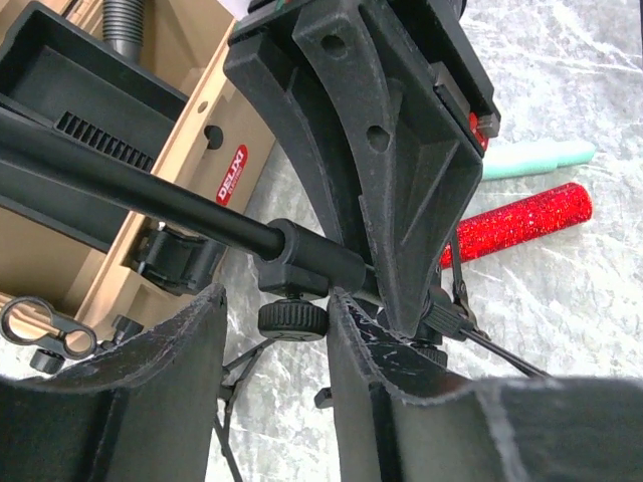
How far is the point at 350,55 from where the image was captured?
12.8cm

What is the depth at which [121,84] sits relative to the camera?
485mm

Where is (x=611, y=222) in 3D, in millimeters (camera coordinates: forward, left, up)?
(421, -271, 17)

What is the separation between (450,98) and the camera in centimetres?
16.0

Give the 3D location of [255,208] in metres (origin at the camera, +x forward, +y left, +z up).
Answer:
(0.527, 0.081, 0.040)

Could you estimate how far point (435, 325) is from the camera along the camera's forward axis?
0.633 ft

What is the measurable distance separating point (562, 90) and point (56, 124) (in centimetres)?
53.8

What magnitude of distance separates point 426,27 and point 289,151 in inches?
2.54

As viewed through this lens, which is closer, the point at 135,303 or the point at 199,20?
the point at 135,303

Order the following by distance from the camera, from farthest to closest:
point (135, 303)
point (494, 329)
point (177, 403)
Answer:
point (494, 329) → point (135, 303) → point (177, 403)

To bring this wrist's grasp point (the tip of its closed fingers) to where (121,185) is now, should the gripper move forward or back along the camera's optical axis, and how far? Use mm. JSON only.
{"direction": "back", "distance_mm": 50}

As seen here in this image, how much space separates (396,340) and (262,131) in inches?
17.72

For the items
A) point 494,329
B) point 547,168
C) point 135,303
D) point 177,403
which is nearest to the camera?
point 177,403

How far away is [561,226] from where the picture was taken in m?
0.41

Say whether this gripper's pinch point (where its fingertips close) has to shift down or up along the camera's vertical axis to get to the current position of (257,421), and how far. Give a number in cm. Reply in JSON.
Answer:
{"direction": "down", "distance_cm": 15.7}

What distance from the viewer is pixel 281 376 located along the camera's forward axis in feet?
1.41

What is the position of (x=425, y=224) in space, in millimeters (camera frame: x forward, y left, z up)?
(178, -42, 7)

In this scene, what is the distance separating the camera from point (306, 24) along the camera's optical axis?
127 millimetres

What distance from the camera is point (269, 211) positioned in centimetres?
52.0

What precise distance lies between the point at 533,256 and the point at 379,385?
0.40 m

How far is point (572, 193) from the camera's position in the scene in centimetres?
40.2

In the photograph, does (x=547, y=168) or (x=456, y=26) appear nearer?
(x=456, y=26)

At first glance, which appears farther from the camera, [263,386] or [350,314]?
[263,386]

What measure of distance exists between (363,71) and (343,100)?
13 millimetres

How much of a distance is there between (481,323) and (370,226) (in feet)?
0.95

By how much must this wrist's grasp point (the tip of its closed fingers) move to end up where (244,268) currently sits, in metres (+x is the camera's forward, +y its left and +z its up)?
(0.345, 0.073, -0.013)

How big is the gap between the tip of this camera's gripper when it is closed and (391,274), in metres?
0.04
